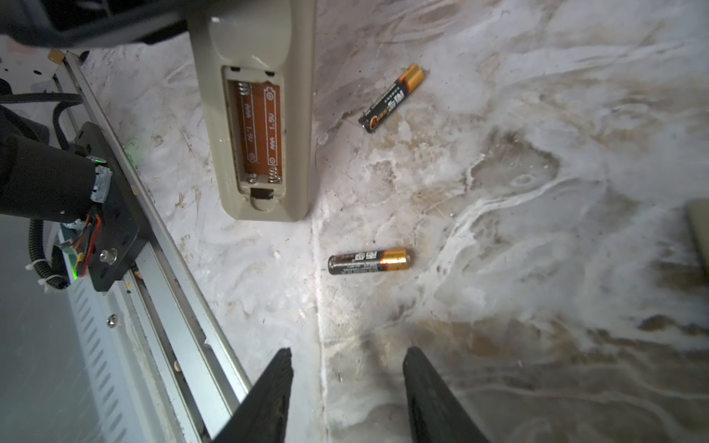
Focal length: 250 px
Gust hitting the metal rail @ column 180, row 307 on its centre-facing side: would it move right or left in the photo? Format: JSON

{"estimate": "left"}

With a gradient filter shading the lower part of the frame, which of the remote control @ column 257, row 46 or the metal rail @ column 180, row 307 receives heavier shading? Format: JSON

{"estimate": "the metal rail"}

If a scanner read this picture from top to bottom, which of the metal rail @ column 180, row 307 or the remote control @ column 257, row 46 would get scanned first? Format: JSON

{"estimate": "the remote control"}

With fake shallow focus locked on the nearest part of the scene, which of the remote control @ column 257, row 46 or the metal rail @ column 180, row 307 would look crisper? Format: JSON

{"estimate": "the remote control"}

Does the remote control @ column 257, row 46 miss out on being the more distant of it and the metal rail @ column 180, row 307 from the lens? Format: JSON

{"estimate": "yes"}

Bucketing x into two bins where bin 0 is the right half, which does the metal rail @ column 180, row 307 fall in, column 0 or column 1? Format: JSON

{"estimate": "column 1"}

